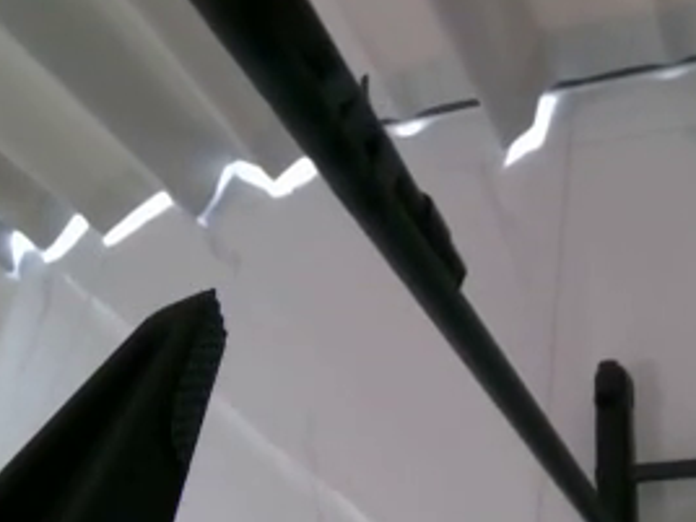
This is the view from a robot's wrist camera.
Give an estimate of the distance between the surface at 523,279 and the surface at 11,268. 95 centimeters
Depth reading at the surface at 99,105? 129 centimeters
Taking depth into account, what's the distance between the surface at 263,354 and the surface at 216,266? 22 centimeters
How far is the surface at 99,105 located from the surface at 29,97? 12 centimeters
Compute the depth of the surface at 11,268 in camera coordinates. 156 centimeters
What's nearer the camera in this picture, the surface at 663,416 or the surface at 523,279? the surface at 663,416
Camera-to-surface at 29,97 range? 133 centimeters
